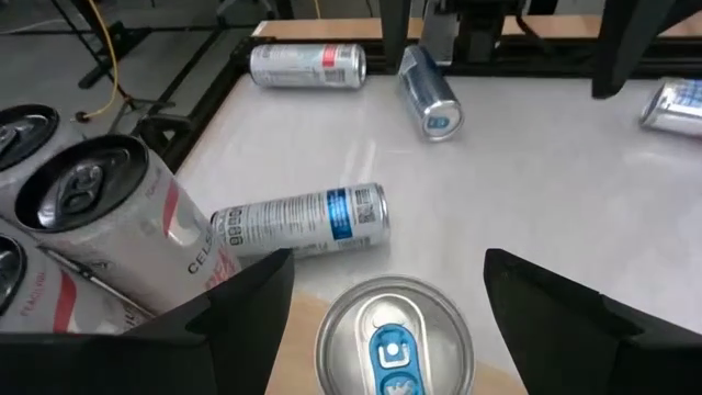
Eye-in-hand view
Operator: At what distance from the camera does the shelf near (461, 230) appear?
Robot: Estimated at 33.8 centimetres.
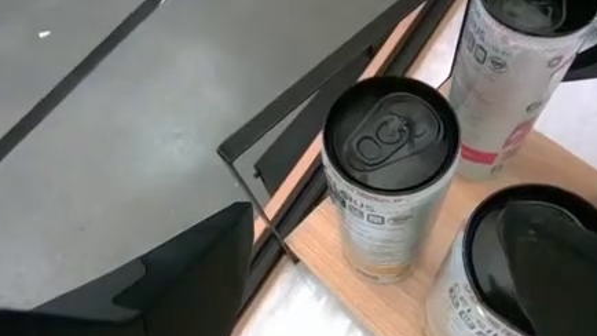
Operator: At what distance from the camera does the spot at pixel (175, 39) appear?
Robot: Estimated at 159.8 centimetres.
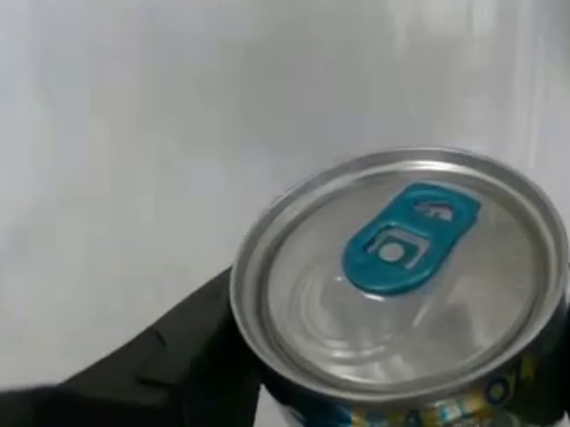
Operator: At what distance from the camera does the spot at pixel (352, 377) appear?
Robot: Estimated at 7.7 centimetres.
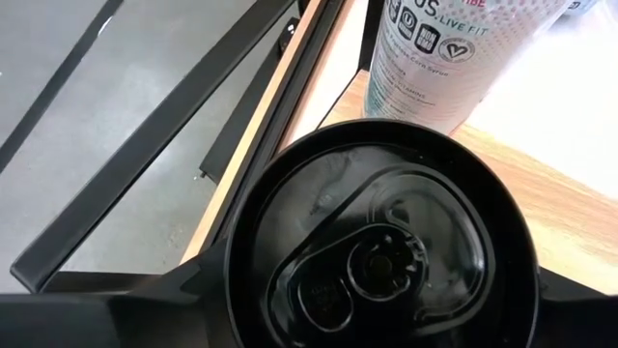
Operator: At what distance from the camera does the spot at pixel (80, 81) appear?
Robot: Estimated at 128.5 centimetres.
